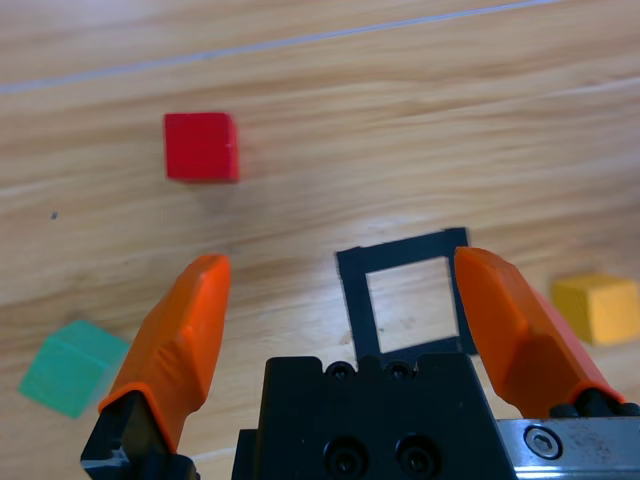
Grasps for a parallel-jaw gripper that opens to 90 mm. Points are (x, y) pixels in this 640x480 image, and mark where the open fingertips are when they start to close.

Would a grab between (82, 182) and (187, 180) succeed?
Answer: No

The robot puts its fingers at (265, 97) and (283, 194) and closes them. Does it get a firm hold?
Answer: No

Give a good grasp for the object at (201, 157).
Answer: [[159, 149], [254, 152]]

